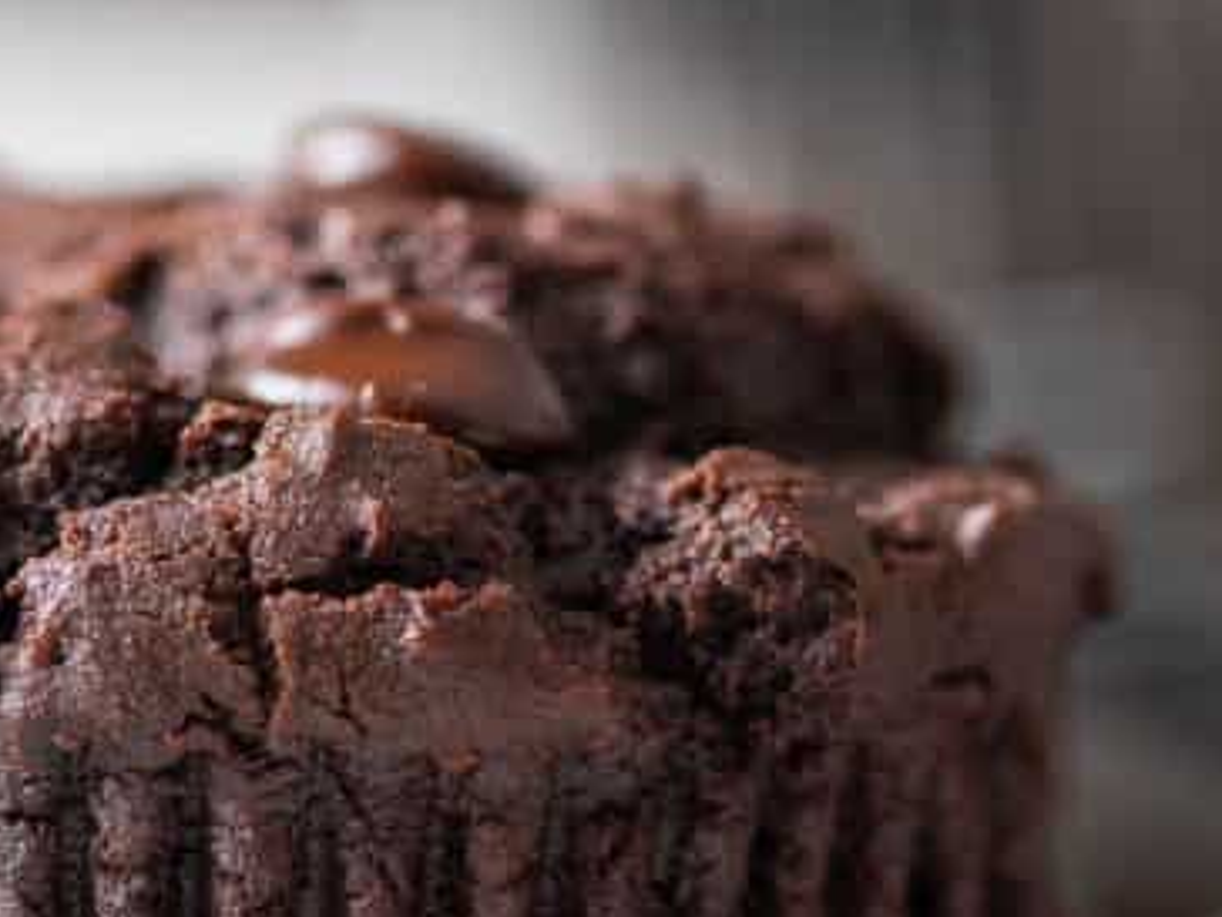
**Please estimate how far the chocolate chip at pixel (407, 371) lies from the surface at (283, 364). Give it in millimeters. Just the number.**
6

**If I'm looking through this camera, how far away is the surface at (354, 542)? Give it in millimeters. Just the number.**
269

**How far back from the lens is the chocolate chip at pixel (407, 371)? Give it in millimeters. Just the number.**
277

**The chocolate muffin at pixel (256, 864) and the surface at (354, 542): distance? Give it in millimeters. Just the number.**
13

**Depth estimate for the muffin top at pixel (256, 461), please. Give it in millimeters. Just the number.**
273

**How far is the surface at (773, 666) to the muffin top at pixel (256, 461)? Give it in millimeters. Just the number.**
23

